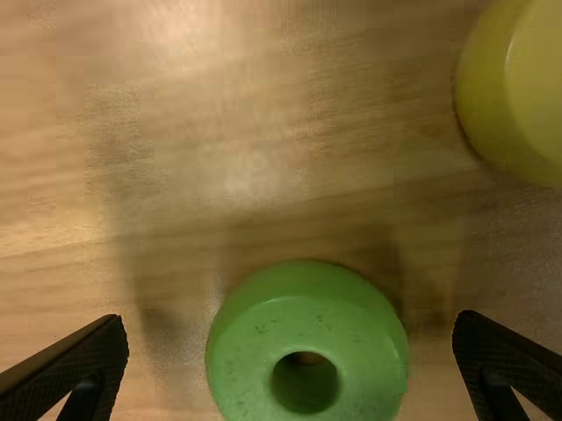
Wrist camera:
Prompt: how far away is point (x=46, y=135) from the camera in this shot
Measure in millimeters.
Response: 91 millimeters

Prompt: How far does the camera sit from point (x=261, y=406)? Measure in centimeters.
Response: 8.4 centimeters

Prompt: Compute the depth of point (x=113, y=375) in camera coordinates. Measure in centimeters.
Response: 7.5 centimeters

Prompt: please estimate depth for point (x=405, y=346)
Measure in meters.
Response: 0.083 meters

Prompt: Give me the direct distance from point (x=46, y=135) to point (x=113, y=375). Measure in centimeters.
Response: 6.4 centimeters

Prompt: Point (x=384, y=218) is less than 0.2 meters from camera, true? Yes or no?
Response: yes

